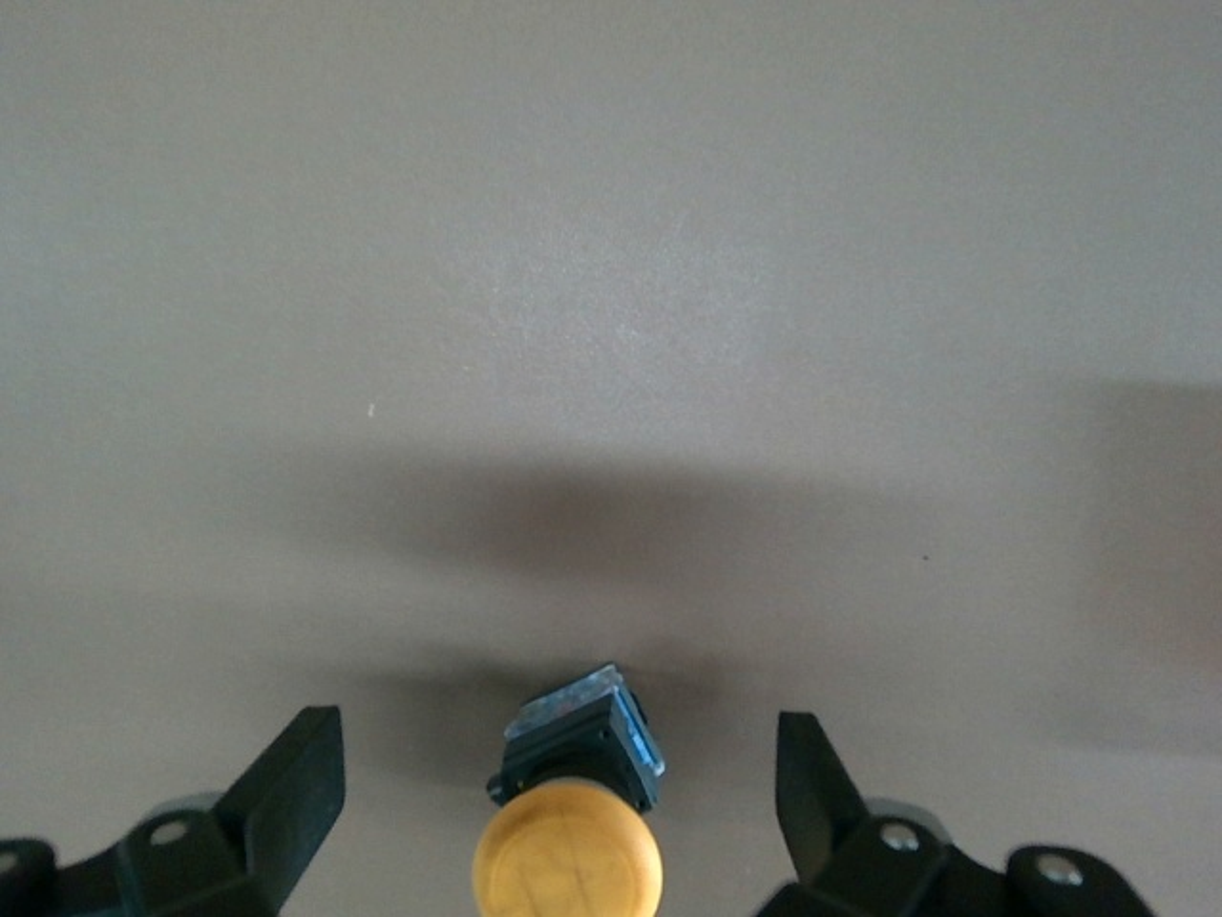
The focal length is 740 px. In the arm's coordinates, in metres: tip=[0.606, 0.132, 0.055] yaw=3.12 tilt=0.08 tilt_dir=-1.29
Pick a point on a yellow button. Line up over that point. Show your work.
Yellow button: at (569, 862)
Going straight down, the gripper lands at: (583, 650)
Offset right in the image ~ 0.002 m
Offset up in the image ~ -0.018 m
Image right, in the arm's axes = (cos(yaw), sin(yaw)) = (cos(3.12), sin(3.12)) = (-1.000, 0.022)
Image up, in the arm's axes = (-sin(yaw), cos(yaw)) = (-0.022, -1.000)
Move = offset right * image right + offset up * image up = 0.002 * (-1.000, 0.022) + (-0.018) * (-0.022, -1.000) = (-0.002, 0.018) m
Target = tip + move = (0.606, 0.132) + (-0.002, 0.018) = (0.604, 0.150) m
Length of the move = sqrt((-0.002)**2 + 0.018**2) = 0.018 m
Lined up before moving (within 0.02 m)? 0.018 < 0.02, so yes
